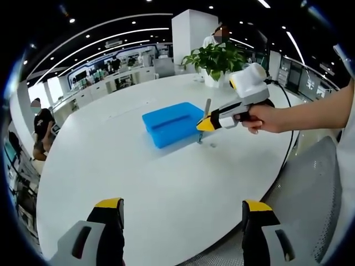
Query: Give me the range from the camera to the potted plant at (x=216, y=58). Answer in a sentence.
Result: I'd estimate 19.3 inches.
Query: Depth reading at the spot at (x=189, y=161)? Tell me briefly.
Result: Approximately 10.8 inches.
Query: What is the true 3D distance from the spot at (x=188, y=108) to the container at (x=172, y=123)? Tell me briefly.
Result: 3.1 inches or so.
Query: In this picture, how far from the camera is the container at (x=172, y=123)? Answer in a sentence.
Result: It's roughly 15.2 inches from the lens.
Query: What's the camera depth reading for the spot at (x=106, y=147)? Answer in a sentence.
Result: It's roughly 12.7 inches from the lens.
